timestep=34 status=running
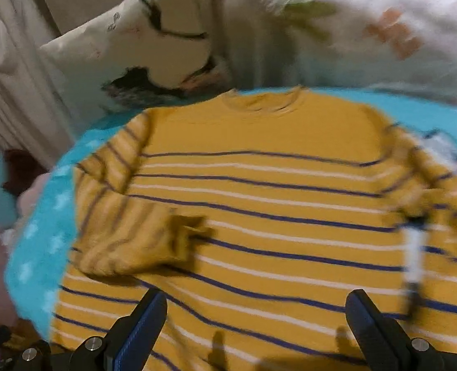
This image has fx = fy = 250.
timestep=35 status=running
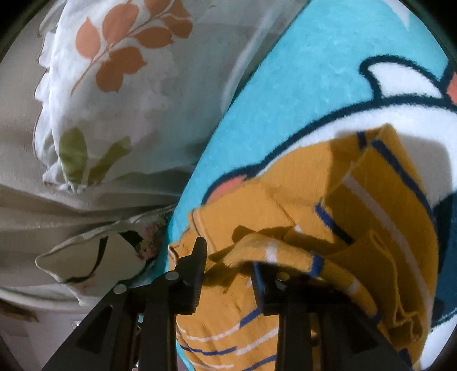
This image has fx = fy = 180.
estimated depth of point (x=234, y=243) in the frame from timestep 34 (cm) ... 24
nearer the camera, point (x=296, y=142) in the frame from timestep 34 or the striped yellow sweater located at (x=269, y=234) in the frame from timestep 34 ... striped yellow sweater located at (x=269, y=234) in the frame from timestep 34
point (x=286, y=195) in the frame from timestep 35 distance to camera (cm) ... 11
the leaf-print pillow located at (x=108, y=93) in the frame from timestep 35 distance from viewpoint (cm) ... 9
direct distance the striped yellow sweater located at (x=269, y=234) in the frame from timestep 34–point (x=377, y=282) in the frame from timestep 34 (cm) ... 11
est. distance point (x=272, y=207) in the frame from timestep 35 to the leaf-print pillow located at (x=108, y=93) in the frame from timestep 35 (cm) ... 15
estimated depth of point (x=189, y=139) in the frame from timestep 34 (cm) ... 38
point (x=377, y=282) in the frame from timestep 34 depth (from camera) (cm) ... 17
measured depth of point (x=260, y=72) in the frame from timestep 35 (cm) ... 13
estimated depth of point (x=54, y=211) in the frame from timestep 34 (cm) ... 41
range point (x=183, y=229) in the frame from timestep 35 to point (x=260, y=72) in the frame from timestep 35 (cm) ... 23
